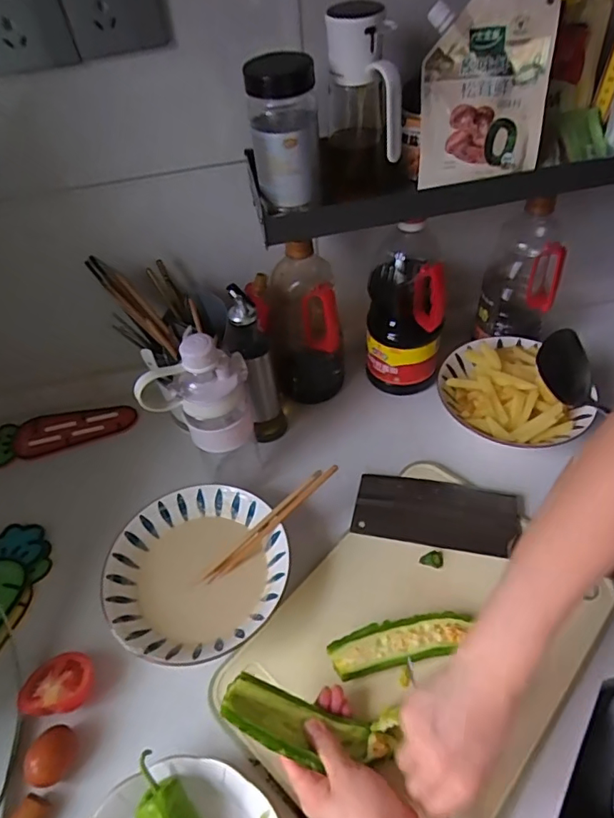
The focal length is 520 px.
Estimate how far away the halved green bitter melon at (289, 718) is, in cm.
46.0
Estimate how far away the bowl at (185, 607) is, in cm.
58.5
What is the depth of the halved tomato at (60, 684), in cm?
52.9
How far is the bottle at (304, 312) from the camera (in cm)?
72.1
